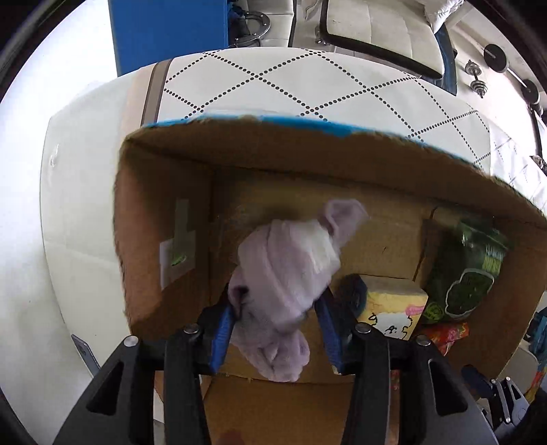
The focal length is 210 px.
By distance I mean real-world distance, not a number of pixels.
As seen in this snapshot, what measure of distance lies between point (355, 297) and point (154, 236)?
0.513 feet

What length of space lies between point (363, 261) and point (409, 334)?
0.083m

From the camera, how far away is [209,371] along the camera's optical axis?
6.0cm

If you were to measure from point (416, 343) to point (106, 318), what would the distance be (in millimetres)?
373

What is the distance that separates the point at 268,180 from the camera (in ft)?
0.536

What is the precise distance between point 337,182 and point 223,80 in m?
0.145

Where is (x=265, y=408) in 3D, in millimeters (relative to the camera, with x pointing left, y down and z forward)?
(11, 196, 171)

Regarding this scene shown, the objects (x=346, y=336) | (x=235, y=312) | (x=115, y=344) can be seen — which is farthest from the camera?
(x=115, y=344)

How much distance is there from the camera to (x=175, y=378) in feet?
0.158

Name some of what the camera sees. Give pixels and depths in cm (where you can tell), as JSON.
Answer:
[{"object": "lilac rolled cloth", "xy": [287, 270]}, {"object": "white chair", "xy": [379, 27]}, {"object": "blue panel", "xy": [168, 30]}, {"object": "quilted dotted mat", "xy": [307, 85], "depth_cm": 15.4}, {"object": "white round table", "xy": [79, 191]}]

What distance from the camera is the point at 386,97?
5.86 inches

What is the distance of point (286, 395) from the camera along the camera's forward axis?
19.2 centimetres

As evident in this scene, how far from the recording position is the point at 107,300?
0.218 metres

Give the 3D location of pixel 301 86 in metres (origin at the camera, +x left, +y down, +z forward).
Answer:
(-0.024, -0.132, 0.155)

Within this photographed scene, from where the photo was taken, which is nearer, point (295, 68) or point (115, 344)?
point (295, 68)

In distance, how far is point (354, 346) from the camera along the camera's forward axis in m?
0.067

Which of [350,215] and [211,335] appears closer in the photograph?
[211,335]

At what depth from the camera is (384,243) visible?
169 millimetres
